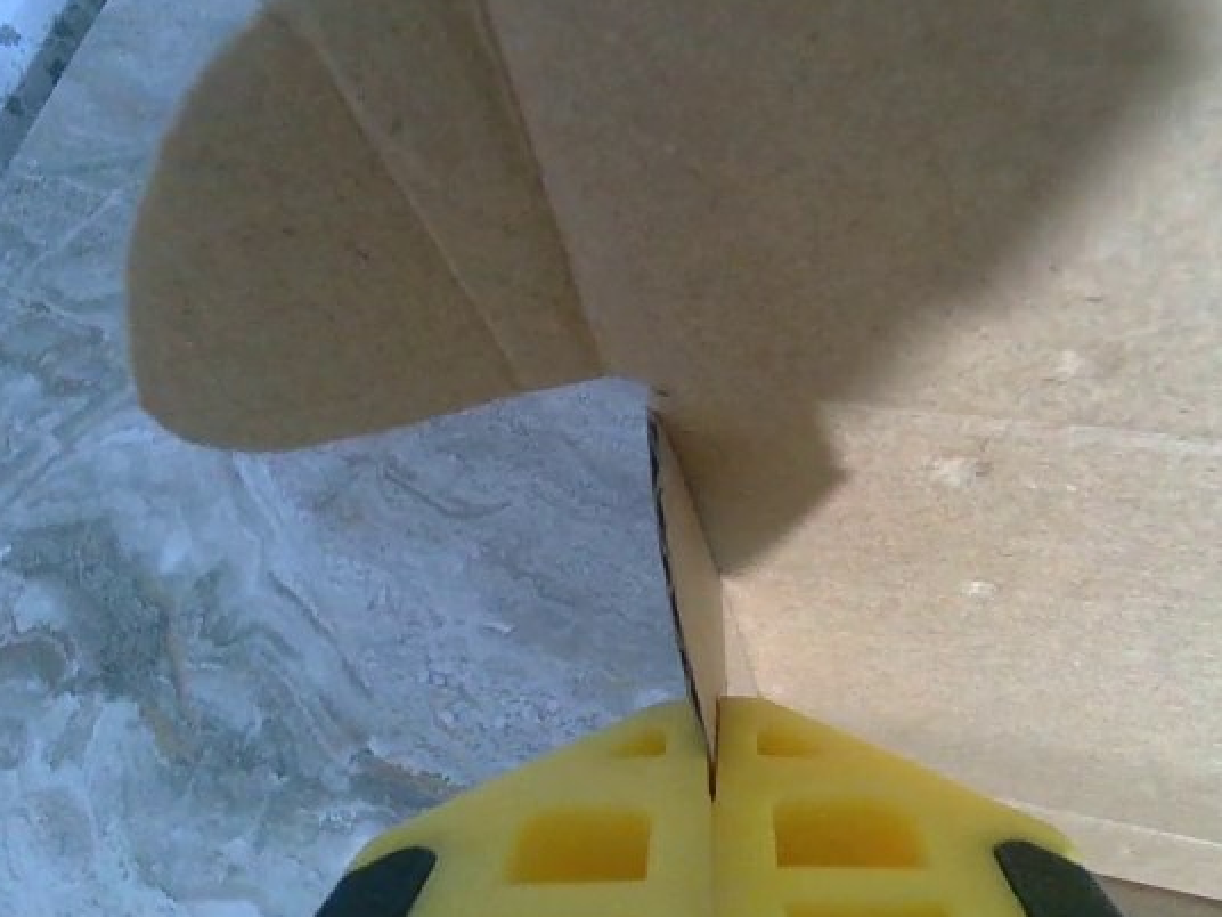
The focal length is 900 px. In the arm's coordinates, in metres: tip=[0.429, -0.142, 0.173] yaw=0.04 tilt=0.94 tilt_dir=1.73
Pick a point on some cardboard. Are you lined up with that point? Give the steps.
Cardboard: at (981, 238)
Where the gripper would land if it went straight down: (810, 831)
Error right in the picture ≈ 0.026 m
Error up in the picture ≈ 0.025 m
Picture right, in the arm's axes = (cos(yaw), sin(yaw)) = (cos(0.04), sin(0.04)) = (0.999, 0.040)
Picture up, in the arm's axes = (-sin(yaw), cos(yaw)) = (-0.040, 0.999)
Move = error right × picture right + error up × picture up = 0.026 × (0.999, 0.040) + 0.025 × (-0.040, 0.999) = (0.025, 0.026) m
New position = tip + move = (0.429, -0.142) + (0.025, 0.026) = (0.454, -0.116) m
Length of the move = √(0.025² + 0.026²) = 0.036 m
Lined up (within 0.02 m)? 0.036 ≥ 0.02, so no
